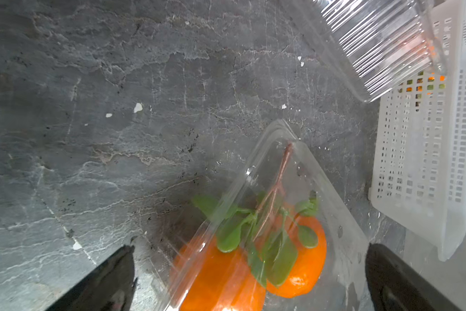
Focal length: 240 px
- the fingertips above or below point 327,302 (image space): Above.
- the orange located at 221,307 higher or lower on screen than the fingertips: Lower.
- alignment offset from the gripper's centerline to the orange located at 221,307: 1.5cm left, 4.2cm down.
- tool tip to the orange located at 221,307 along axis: 0.6cm.
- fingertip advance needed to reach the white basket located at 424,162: 20.3cm.
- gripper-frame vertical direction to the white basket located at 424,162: Down.
